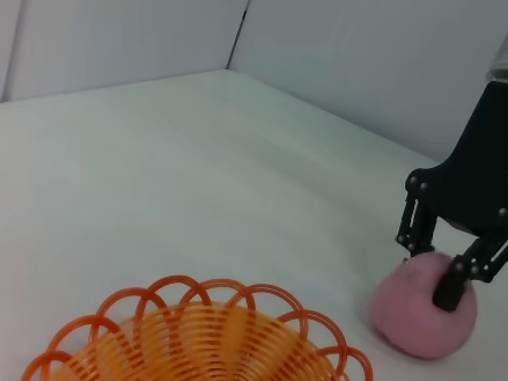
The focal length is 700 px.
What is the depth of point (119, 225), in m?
0.454
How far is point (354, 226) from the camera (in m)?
0.567
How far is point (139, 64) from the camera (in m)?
0.717
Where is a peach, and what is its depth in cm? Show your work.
Location: (413, 320)
Edge pixels: (391, 273), (462, 344)
Apparent span = √((462 − 391)² + (344 − 273)²) = 100 px
True span ≈ 5.6 cm
Depth = focal length × true span / apparent span = 700 × 5.6 / 100 = 39.2 cm
